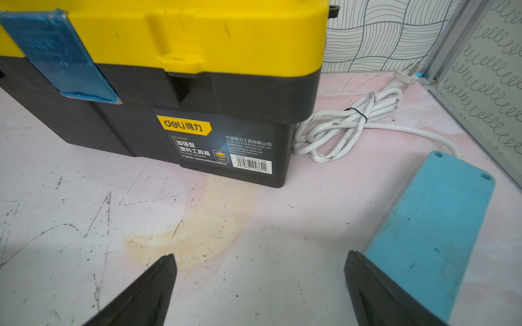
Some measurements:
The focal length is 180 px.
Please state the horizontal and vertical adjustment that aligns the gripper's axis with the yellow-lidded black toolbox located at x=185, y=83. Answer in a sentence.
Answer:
Translate 0.049 m to the left and 0.076 m up.
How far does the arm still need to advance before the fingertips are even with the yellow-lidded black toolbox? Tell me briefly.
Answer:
The yellow-lidded black toolbox: 0.064 m.
